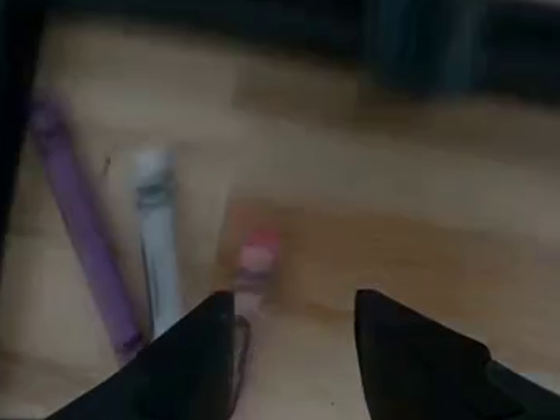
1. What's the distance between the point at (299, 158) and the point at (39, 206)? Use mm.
Around 73 mm.
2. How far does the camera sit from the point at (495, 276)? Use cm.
It's about 13.5 cm away.
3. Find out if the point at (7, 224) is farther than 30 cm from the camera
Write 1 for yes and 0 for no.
0
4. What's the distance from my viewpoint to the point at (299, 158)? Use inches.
Approximately 5.4 in.
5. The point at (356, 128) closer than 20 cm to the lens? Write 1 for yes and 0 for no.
1
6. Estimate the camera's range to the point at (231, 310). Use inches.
It's roughly 3.8 in from the lens.
